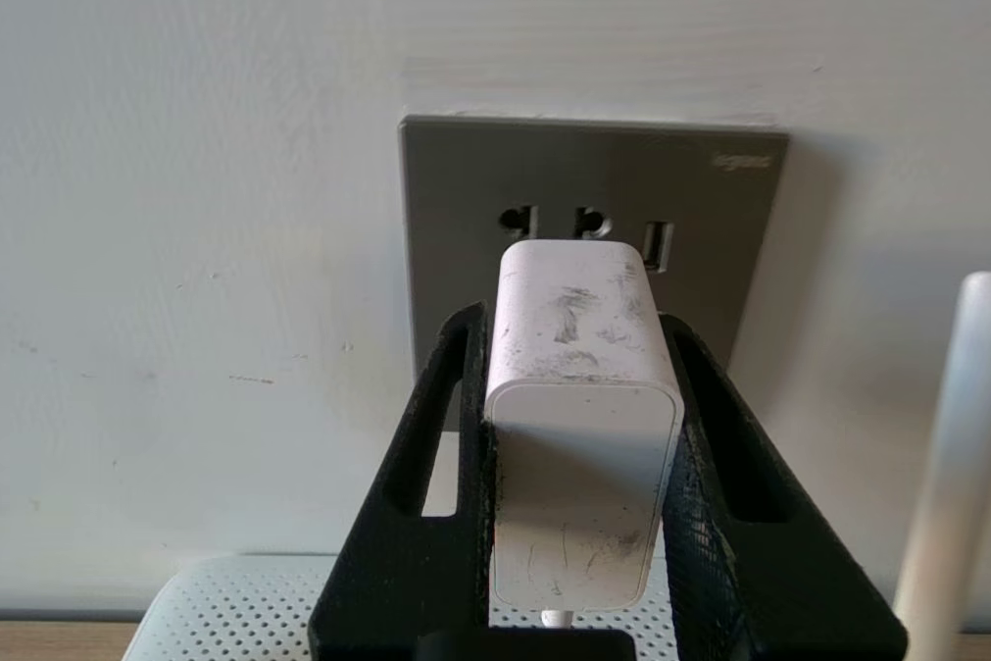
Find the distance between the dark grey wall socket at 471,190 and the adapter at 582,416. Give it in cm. 7.6 centimetres
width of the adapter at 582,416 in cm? 2.8 centimetres
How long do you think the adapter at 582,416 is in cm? 6.9 centimetres
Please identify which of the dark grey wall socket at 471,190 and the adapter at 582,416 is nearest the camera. the adapter
